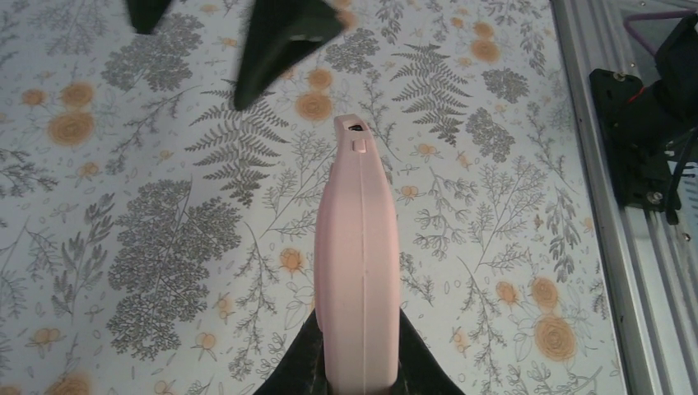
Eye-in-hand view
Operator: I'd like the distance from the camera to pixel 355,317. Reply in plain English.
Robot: Roughly 58 millimeters.
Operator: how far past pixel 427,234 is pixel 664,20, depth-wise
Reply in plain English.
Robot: Pixel 664,20 sits 209 millimeters further back.
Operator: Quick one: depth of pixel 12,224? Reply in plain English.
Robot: About 297 millimeters from the camera.
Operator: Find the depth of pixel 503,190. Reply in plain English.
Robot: Maybe 382 millimeters.
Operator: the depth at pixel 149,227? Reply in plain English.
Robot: I'd say 313 millimeters.
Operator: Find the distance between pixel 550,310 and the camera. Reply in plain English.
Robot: The camera is 332 millimeters from pixel 550,310.
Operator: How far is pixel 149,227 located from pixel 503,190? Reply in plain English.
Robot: Best guess: 351 millimeters.
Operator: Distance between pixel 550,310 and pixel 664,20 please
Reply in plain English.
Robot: That's roughly 542 millimeters.
